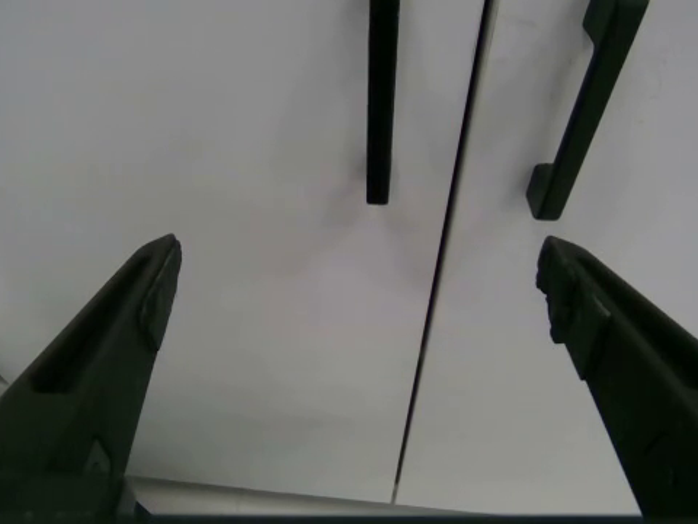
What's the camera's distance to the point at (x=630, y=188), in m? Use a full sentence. The range from the camera to the point at (x=630, y=188) is 0.246 metres.
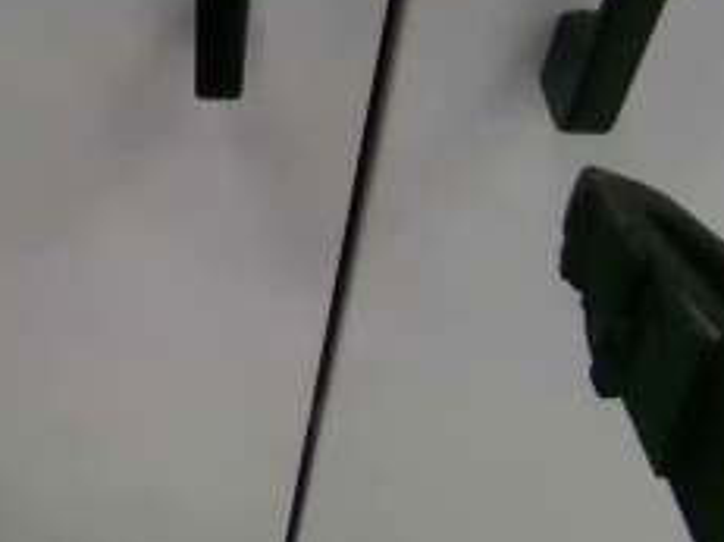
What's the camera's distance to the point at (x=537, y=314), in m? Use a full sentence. The range from the camera to the point at (x=537, y=314) is 0.330 metres.
